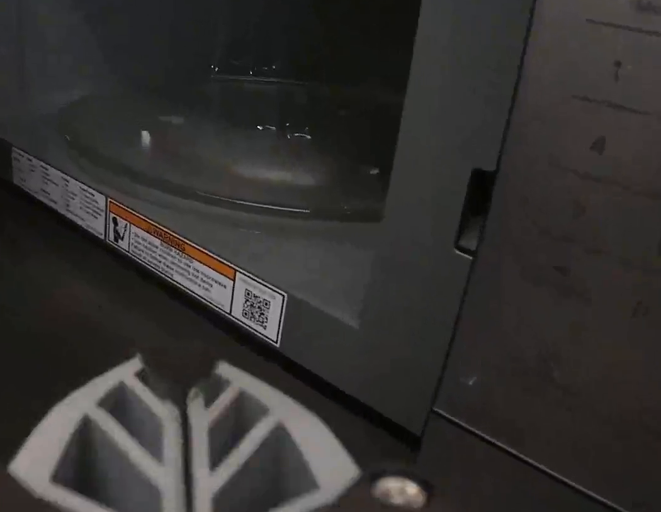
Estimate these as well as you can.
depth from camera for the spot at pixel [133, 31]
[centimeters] 51 cm
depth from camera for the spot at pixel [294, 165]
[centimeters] 39 cm
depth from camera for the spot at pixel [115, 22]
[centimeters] 49 cm
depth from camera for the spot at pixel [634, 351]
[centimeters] 16 cm
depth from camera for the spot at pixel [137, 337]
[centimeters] 29 cm
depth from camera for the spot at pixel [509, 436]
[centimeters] 18 cm
